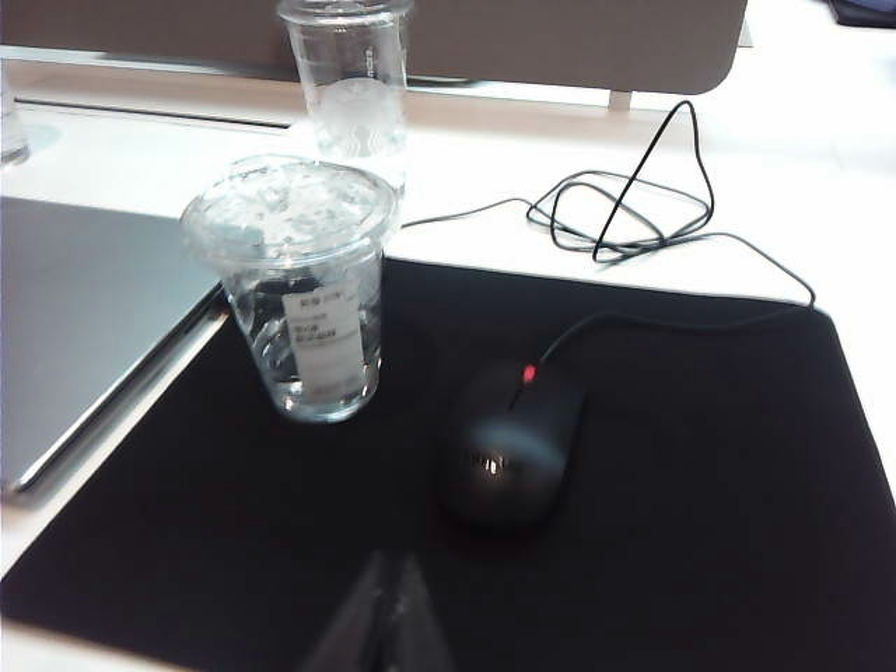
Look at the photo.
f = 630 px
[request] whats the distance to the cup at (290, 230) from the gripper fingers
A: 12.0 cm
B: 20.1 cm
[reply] B
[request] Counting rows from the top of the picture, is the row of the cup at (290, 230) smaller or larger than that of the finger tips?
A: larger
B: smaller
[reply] B
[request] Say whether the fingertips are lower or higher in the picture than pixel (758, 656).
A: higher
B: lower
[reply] A
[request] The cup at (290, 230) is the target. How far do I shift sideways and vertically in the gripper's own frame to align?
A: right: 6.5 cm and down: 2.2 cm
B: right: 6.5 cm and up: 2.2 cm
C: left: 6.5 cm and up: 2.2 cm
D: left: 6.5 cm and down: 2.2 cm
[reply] D
